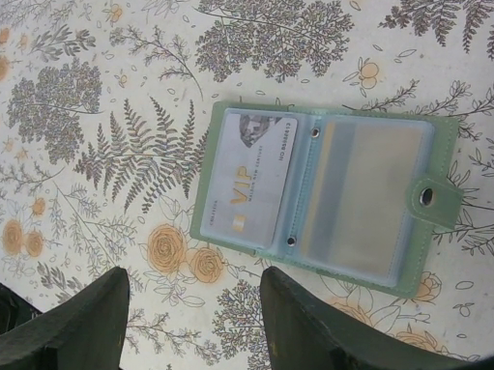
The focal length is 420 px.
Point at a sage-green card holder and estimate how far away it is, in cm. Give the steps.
Location: (327, 195)
Opposite edges: (202, 167), (458, 213)
Span in the image = sqrt((458 - 202)^2 + (213 - 167)^2) = 260 px
Physical span: about 16.7 cm
Distance = focal length * physical span / span in the image = 420 * 16.7 / 260 = 27.0 cm
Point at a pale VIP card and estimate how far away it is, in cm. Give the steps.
Location: (253, 153)
Opposite edges: (234, 243), (261, 114)
Span in the image = sqrt((261 - 234)^2 + (243 - 114)^2) = 132 px
Physical span: about 9.0 cm
Distance = focal length * physical span / span in the image = 420 * 9.0 / 132 = 28.6 cm
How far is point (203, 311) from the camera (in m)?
0.32
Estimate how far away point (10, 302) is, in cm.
45.0
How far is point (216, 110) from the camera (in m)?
0.32
